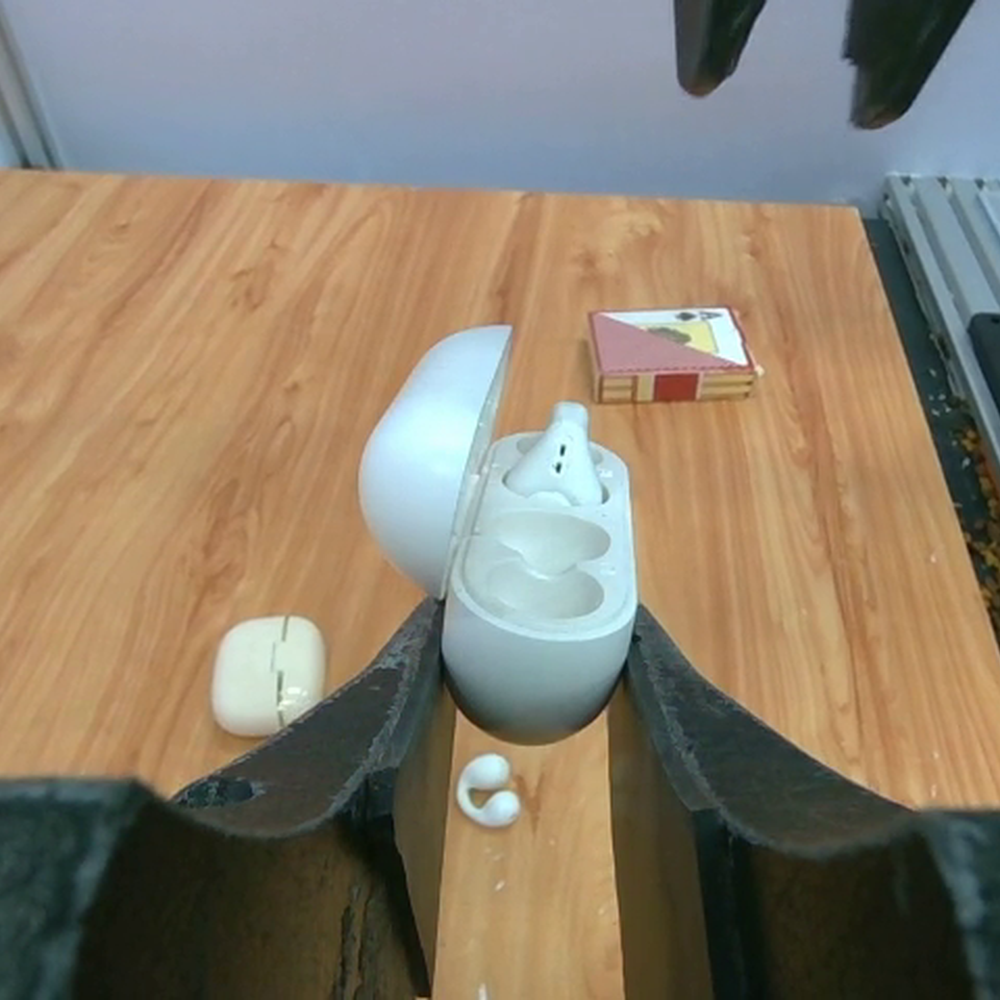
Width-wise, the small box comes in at 3.6 inches.
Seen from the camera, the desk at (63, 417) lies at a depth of 20.3 inches.
